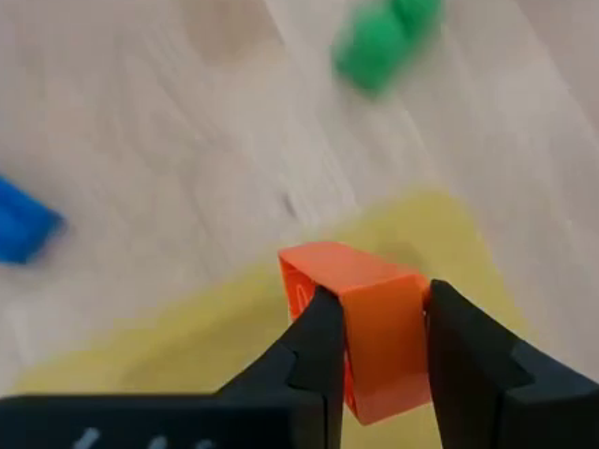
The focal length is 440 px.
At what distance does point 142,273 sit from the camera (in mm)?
234

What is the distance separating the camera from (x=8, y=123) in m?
0.253

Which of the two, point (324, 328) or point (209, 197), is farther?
point (209, 197)

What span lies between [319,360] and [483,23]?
25.8cm

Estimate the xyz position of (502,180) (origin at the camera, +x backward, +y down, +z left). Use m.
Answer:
(-0.237, -0.024, -0.112)

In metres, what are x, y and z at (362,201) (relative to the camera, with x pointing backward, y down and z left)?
(-0.237, -0.012, -0.034)

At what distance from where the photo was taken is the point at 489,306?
0.223 m

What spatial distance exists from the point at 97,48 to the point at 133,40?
2.0 centimetres

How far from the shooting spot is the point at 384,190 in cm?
23.8

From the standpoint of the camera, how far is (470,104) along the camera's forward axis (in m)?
0.246

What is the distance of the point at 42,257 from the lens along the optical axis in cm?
23.7

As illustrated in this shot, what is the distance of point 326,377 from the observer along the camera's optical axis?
0.211ft

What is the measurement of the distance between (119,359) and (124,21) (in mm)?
188

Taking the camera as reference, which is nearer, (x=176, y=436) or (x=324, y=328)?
(x=176, y=436)

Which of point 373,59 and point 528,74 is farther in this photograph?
point 528,74

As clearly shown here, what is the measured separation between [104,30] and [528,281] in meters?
0.274

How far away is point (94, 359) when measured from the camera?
226 mm
